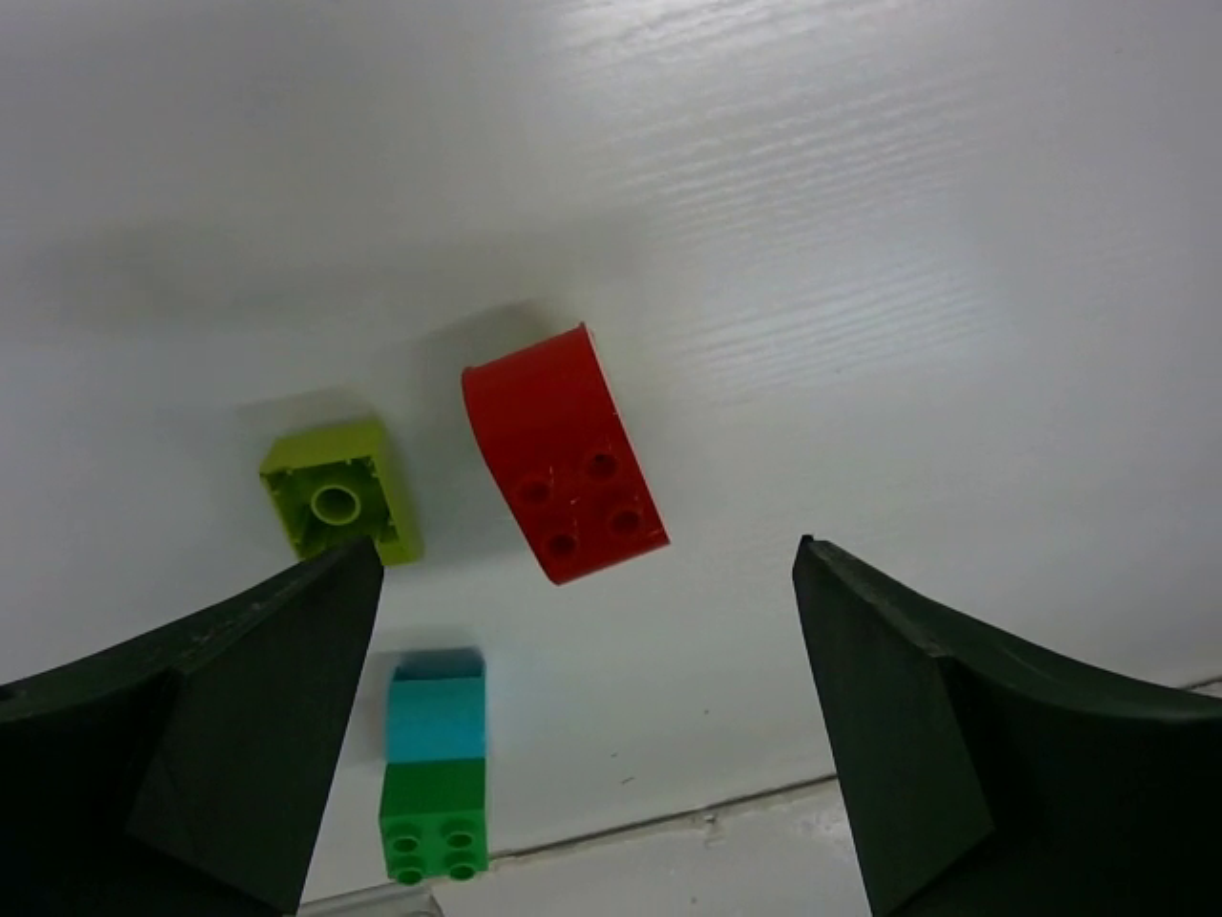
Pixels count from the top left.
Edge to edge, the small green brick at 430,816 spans 3 centimeters.
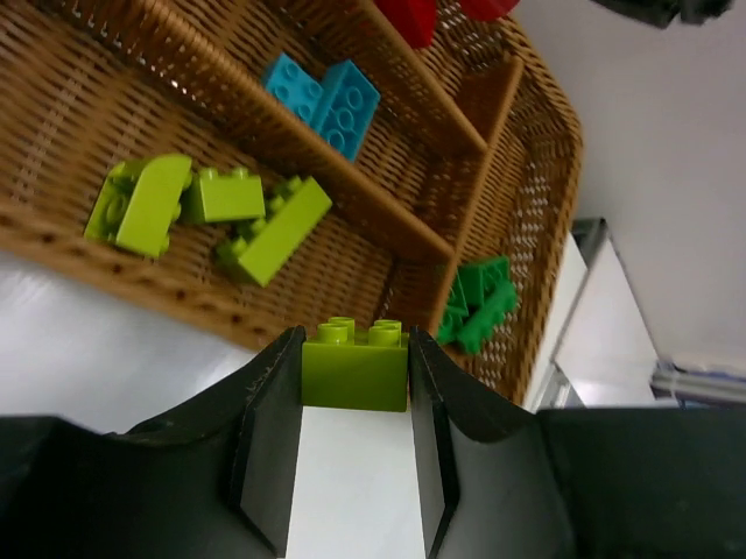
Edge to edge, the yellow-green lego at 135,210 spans 4 centimeters.
